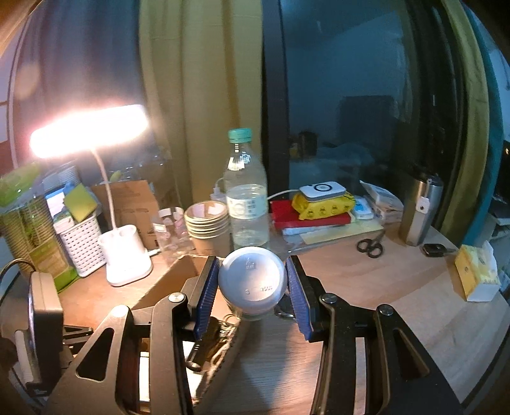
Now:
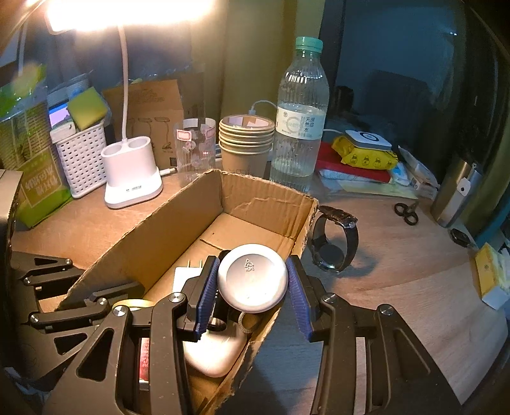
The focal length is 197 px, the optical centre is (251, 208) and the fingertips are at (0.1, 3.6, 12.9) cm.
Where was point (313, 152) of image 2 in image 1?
[263, 224]
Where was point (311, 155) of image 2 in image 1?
[261, 228]
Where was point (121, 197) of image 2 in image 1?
[121, 277]
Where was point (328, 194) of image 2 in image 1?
[290, 250]
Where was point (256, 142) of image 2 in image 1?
[215, 227]
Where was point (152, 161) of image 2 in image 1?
[141, 244]
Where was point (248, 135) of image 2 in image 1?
[208, 223]
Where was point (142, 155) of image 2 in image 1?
[131, 241]
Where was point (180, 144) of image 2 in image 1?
[158, 234]
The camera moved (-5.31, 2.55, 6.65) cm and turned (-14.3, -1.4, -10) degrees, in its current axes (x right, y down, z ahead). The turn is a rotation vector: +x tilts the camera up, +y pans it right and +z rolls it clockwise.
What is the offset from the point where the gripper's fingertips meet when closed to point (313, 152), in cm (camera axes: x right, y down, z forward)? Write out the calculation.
In image 1: (263, 224)
Lens distortion: too large to triangulate
Depth by eye ≈ 23.8 cm
Right of the camera ≈ 7.9 cm
Down from the camera ≈ -7.2 cm
From the fingertips = (right, down, depth) - fingertips = (7.9, -7.2, 23.8) - (0.1, 3.6, 12.9) = (7.8, -10.8, 10.9) cm
Between the fingers? no
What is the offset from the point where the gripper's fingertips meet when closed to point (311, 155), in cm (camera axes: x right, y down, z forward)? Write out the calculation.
In image 1: (261, 228)
Lens distortion: too large to triangulate
Depth by eye ≈ 24.1 cm
Right of the camera ≈ 7.7 cm
Down from the camera ≈ -6.8 cm
From the fingertips = (right, down, depth) - fingertips = (7.7, -6.8, 24.1) - (0.1, 3.6, 12.9) = (7.6, -10.4, 11.2) cm
Between the fingers? no
